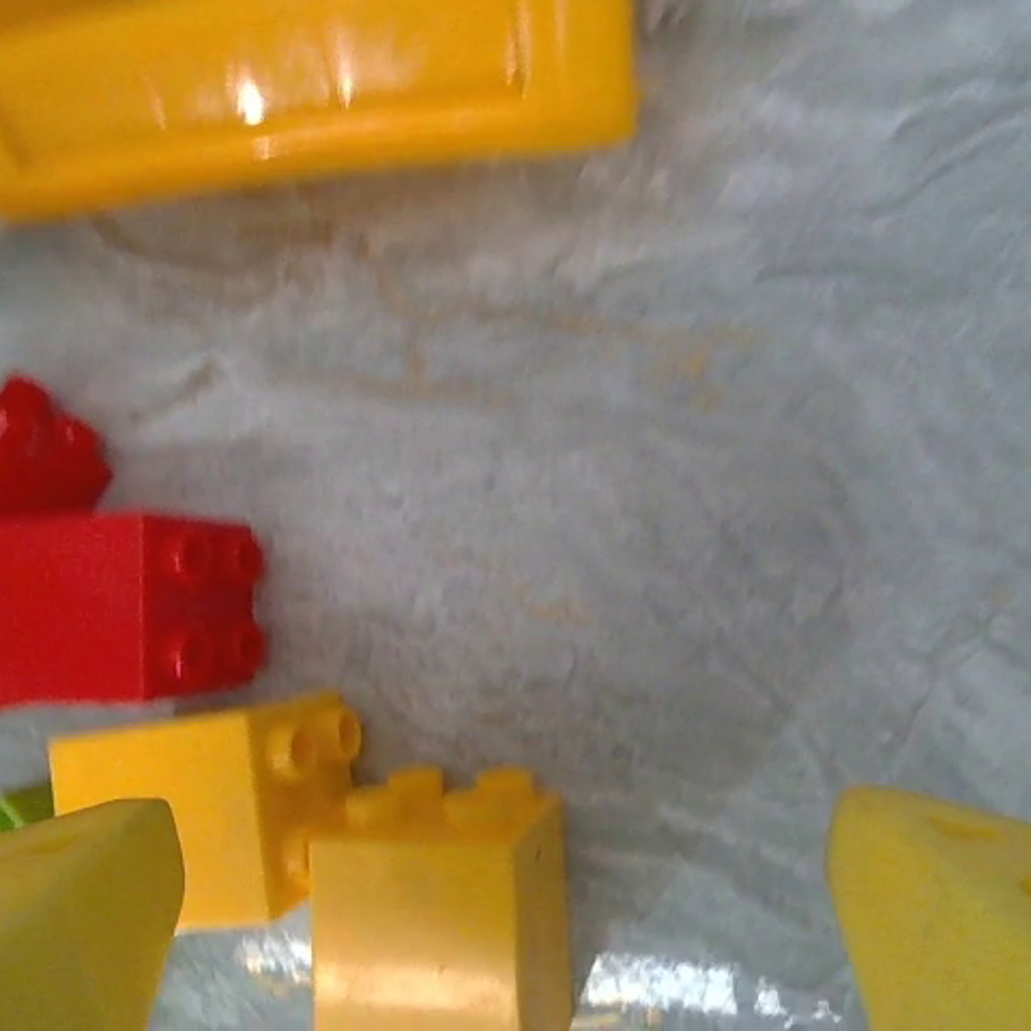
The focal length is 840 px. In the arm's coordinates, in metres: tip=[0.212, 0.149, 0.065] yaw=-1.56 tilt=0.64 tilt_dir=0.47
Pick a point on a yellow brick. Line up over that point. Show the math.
Yellow brick: pixel (439, 890)
Going straight down, the gripper lands at: (599, 758)
Offset right in the image ≈ -0.017 m
Offset up in the image ≈ -0.014 m
Image right, in the arm's axes = (cos(yaw), sin(yaw)) = (cos(-1.56), sin(-1.56)) = (0.011, -1.000)
Image up, in the arm's axes = (-sin(yaw), cos(yaw)) = (1.000, 0.011)
Move = offset right × image right + offset up × image up = -0.017 × (0.011, -1.000) + (-0.014) × (1.000, 0.011) = (-0.014, 0.017) m
Goal = tip + move = (0.212, 0.149) + (-0.014, 0.017) = (0.198, 0.166) m
Distance to move = √((-0.014)² + 0.017²) = 0.022 m
Lined up before the move (within 0.02 m)? 0.022 ≥ 0.02, so no
